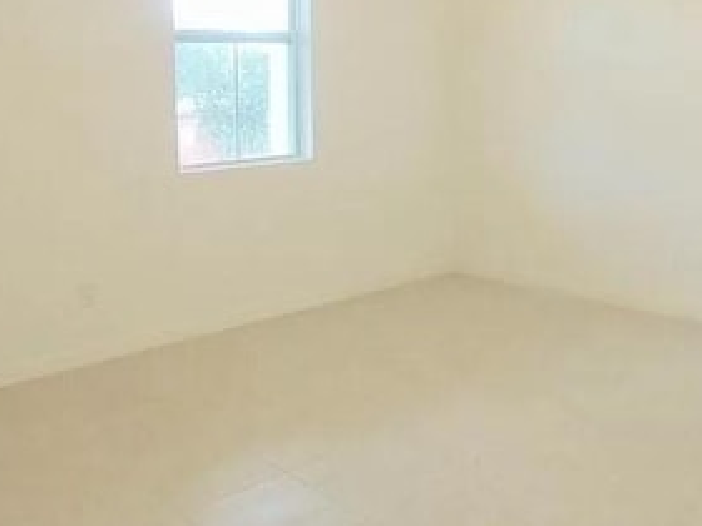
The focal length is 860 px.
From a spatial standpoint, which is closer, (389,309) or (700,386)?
(700,386)

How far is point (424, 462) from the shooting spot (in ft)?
10.5

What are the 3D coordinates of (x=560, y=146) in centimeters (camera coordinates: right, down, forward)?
(130, -72, 517)

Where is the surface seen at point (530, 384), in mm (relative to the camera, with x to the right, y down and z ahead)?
(837, 564, 3902)

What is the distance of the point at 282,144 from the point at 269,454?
223 centimetres

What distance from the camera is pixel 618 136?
16.0 ft

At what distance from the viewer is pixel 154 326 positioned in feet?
15.2

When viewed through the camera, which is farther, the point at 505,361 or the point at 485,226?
the point at 485,226

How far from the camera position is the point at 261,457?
3343mm

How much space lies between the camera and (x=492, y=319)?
16.0 feet

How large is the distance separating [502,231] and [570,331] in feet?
3.94

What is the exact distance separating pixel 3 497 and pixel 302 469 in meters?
1.00

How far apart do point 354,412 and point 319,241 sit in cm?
170

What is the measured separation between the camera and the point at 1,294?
4.15 metres

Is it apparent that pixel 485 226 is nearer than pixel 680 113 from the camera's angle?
No

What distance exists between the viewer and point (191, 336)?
15.6 feet

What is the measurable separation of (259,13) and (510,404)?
101 inches

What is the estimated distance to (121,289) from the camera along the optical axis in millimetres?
4506

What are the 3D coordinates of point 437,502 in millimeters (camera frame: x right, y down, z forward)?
(302, 816, 2911)

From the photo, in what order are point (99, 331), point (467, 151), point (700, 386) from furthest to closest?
point (467, 151) → point (99, 331) → point (700, 386)

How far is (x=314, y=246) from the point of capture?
17.1 feet

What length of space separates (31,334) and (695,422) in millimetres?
3023

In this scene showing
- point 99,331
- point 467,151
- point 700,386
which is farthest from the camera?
point 467,151
